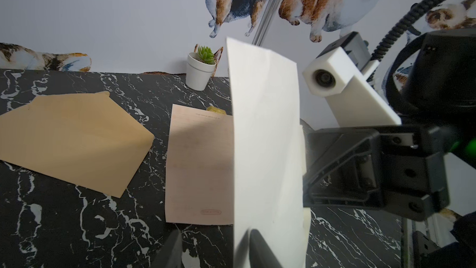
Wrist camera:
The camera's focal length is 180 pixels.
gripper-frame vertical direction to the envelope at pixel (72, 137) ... Down.
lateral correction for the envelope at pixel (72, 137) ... 9.0 inches to the left.
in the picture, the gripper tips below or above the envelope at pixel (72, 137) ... Below.
